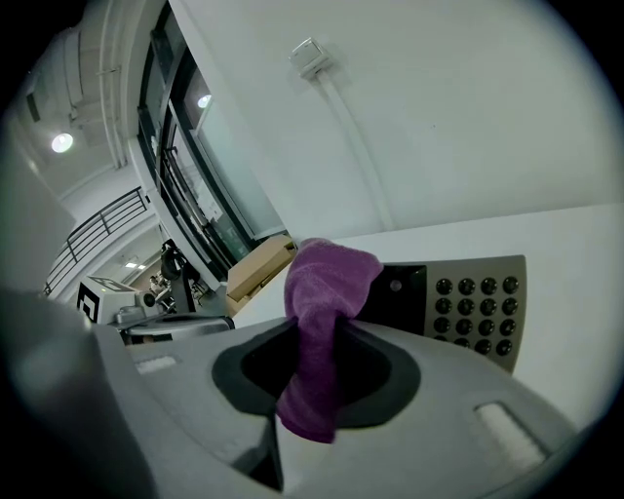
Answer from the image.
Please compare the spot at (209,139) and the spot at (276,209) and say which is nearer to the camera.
spot at (276,209)
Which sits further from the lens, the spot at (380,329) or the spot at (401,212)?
spot at (401,212)
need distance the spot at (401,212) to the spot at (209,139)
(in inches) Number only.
63.2
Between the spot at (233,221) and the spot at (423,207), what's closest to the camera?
spot at (423,207)
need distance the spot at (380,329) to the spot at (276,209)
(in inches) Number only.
22.1
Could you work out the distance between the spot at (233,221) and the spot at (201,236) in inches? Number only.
62.7
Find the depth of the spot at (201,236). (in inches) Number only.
90.2
